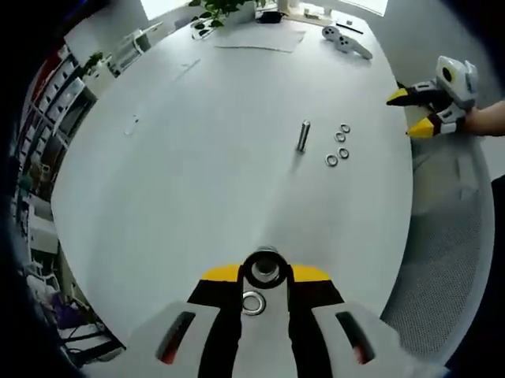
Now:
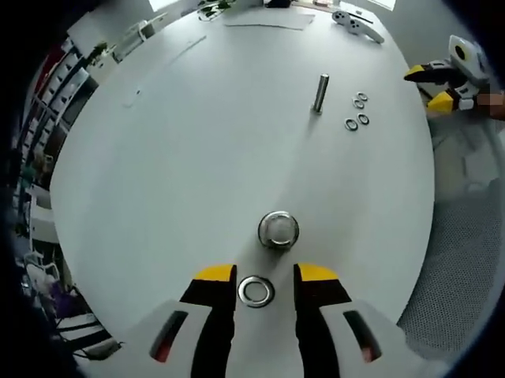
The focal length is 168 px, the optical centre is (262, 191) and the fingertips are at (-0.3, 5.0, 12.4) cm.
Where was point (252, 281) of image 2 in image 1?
[248, 295]
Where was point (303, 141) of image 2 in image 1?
[288, 178]
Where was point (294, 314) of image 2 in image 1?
[287, 315]
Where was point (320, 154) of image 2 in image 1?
[302, 191]
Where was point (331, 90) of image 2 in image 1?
[315, 125]
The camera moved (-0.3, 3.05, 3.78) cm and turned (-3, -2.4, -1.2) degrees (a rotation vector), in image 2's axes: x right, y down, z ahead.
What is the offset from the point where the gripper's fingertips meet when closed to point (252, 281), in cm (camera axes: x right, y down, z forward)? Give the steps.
Same point in image 1: (248, 295)
Lens distortion: too large to triangulate
Estimated depth ≈ 14.7 cm
Right of the camera ≈ -0.9 cm
Down from the camera ≈ 8.8 cm
From the fingertips = (right, down, depth) − fingertips = (-0.9, 8.8, 14.7) − (-0.3, 5.0, 12.4) = (-0.6, 3.8, 2.3) cm
Between the fingers? no
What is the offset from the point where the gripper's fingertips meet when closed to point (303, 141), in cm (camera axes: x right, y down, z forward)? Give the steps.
Same point in image 1: (288, 178)
Lens distortion: too large to triangulate
Estimated depth ≈ 18.1 cm
Right of the camera ≈ 4.7 cm
Down from the camera ≈ -5.7 cm
From the fingertips = (right, down, depth) − fingertips = (4.7, -5.7, 18.1) − (-0.3, 5.0, 12.4) = (5.0, -10.7, 5.7) cm
Between the fingers? no
